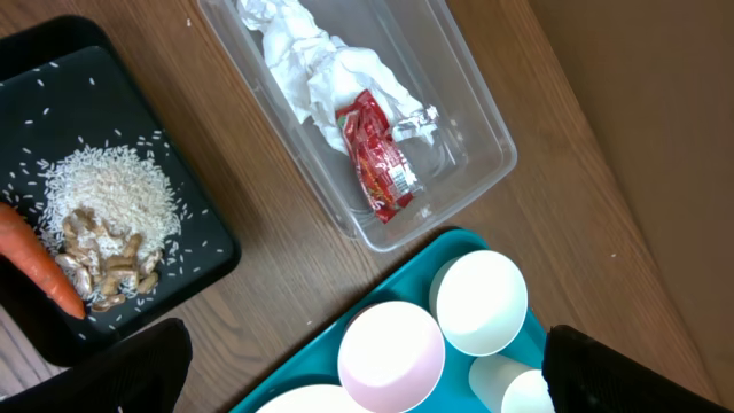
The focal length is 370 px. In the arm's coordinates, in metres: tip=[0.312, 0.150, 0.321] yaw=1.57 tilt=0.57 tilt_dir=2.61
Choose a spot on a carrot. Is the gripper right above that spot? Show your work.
Carrot: at (21, 248)
Where the gripper would land: (273, 245)
Gap right in the image ≈ -0.219 m
Gap up in the image ≈ 0.000 m
Image right, in the arm's axes = (cos(yaw), sin(yaw)) = (cos(1.57), sin(1.57)) = (0.001, 1.000)
Image up, in the arm's axes = (-sin(yaw), cos(yaw)) = (-1.000, 0.001)
Move = gap right × image right + gap up × image up = -0.219 × (0.001, 1.000) + 0.000 × (-1.000, 0.001) = (0.000, -0.219) m
Goal = tip + move = (0.312, 0.150) + (0.000, -0.219) = (0.312, -0.069) m
Distance to move = √(0.000² + (-0.219)²) = 0.219 m
Lined up (within 0.02 m)? 0.219 ≥ 0.02, so no
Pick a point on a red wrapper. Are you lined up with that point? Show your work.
Red wrapper: at (388, 181)
Where the gripper would land: (273, 245)
Gap right in the image ≈ 0.119 m
Gap up in the image ≈ 0.071 m
Image right, in the arm's axes = (cos(yaw), sin(yaw)) = (cos(1.57), sin(1.57)) = (0.001, 1.000)
Image up, in the arm's axes = (-sin(yaw), cos(yaw)) = (-1.000, 0.001)
Move = gap right × image right + gap up × image up = 0.119 × (0.001, 1.000) + 0.071 × (-1.000, 0.001) = (-0.071, 0.119) m
Goal = tip + move = (0.312, 0.150) + (-0.071, 0.119) = (0.241, 0.269) m
Distance to move = √((-0.071)² + 0.119²) = 0.139 m
Lined up (within 0.02 m)? 0.139 ≥ 0.02, so no
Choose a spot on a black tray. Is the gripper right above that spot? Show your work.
Black tray: at (93, 109)
Where the gripper would land: (273, 245)
Gap right in the image ≈ -0.174 m
Gap up in the image ≈ 0.133 m
Image right, in the arm's axes = (cos(yaw), sin(yaw)) = (cos(1.57), sin(1.57)) = (0.001, 1.000)
Image up, in the arm's axes = (-sin(yaw), cos(yaw)) = (-1.000, 0.001)
Move = gap right × image right + gap up × image up = -0.174 × (0.001, 1.000) + 0.133 × (-1.000, 0.001) = (-0.133, -0.174) m
Goal = tip + move = (0.312, 0.150) + (-0.133, -0.174) = (0.179, -0.024) m
Distance to move = √((-0.133)² + (-0.174)²) = 0.219 m
Lined up (within 0.02 m)? 0.219 ≥ 0.02, so no
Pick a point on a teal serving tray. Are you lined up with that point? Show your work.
Teal serving tray: at (310, 368)
Where the gripper would land: (273, 245)
Gap right in the image ≈ 0.042 m
Gap up in the image ≈ -0.138 m
Image right, in the arm's axes = (cos(yaw), sin(yaw)) = (cos(1.57), sin(1.57)) = (0.001, 1.000)
Image up, in the arm's axes = (-sin(yaw), cos(yaw)) = (-1.000, 0.001)
Move = gap right × image right + gap up × image up = 0.042 × (0.001, 1.000) + (-0.138) × (-1.000, 0.001) = (0.138, 0.042) m
Goal = tip + move = (0.312, 0.150) + (0.138, 0.042) = (0.450, 0.192) m
Distance to move = √(0.138² + 0.042²) = 0.144 m
Lined up (within 0.02 m)? 0.144 ≥ 0.02, so no
